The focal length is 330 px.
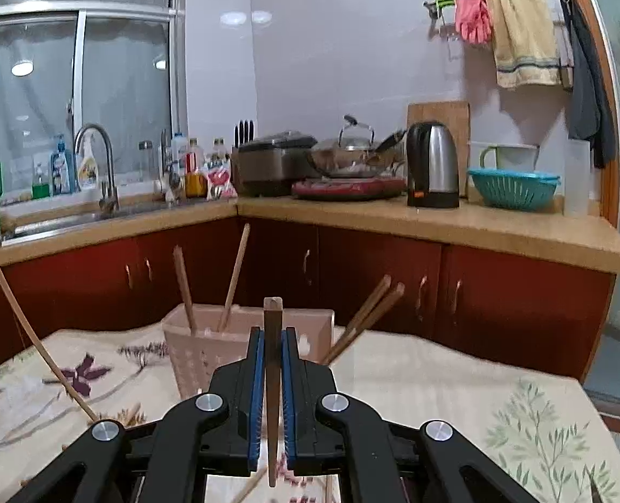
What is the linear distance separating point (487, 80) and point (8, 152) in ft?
6.584

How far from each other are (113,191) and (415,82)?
1277mm

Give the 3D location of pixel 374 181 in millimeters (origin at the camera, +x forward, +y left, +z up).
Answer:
(993, -201, 212)

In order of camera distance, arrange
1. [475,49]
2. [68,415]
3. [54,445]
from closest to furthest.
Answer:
1. [54,445]
2. [68,415]
3. [475,49]

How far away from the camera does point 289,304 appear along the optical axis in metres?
1.028

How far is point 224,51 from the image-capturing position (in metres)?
1.555

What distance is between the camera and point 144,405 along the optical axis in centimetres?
39.0

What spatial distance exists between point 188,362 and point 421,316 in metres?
0.535

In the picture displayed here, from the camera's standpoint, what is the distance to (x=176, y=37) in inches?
56.04

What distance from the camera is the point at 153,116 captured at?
1502 mm

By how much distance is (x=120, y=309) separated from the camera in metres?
0.844

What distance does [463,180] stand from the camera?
1.018 m

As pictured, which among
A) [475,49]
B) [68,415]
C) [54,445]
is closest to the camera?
[54,445]

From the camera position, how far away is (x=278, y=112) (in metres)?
1.661

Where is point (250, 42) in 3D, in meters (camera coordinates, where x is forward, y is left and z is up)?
(1.663, 0.318, 1.234)

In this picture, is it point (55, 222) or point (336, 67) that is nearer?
point (55, 222)

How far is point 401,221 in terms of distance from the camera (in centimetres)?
69.8

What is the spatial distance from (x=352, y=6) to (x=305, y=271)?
120.7 cm

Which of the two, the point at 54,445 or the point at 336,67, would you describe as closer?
the point at 54,445

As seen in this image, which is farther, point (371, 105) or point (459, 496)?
point (371, 105)

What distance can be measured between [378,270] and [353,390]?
37.3 cm

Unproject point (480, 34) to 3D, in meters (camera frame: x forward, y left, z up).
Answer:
(0.806, -0.575, 0.697)

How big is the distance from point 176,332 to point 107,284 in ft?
2.119
